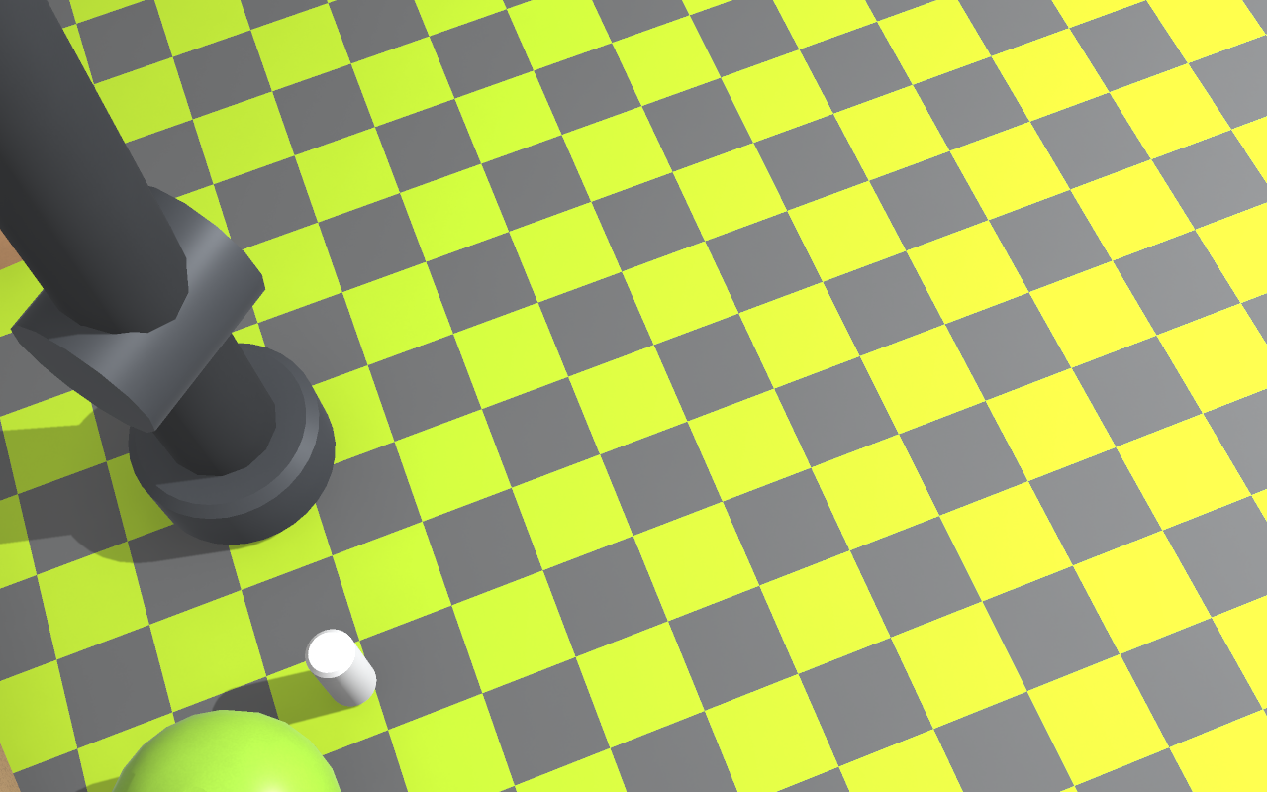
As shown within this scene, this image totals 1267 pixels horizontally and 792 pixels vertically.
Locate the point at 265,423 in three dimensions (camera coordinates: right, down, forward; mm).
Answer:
(-137, 10, 647)

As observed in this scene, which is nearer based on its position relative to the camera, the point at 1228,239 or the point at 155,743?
the point at 155,743

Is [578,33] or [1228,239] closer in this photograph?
[1228,239]

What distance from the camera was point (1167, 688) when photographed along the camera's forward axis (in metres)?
0.623

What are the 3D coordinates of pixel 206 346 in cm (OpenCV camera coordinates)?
(-14.0, -1.6, 57.0)

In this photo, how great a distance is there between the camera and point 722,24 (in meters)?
0.766

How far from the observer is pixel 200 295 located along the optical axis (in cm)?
56.1

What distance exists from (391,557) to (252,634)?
0.194 ft

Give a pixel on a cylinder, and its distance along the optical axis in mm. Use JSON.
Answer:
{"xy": [341, 667], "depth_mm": 610}

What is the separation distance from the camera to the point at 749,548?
659 millimetres

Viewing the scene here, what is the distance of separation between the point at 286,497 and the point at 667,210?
199 millimetres

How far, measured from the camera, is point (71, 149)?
464mm

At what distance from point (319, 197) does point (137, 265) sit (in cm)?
22.6

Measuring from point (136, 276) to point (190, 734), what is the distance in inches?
6.13

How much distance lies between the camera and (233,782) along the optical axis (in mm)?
561

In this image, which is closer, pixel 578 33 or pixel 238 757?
pixel 238 757

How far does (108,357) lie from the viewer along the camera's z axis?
0.544m

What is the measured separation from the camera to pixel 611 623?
0.650 meters
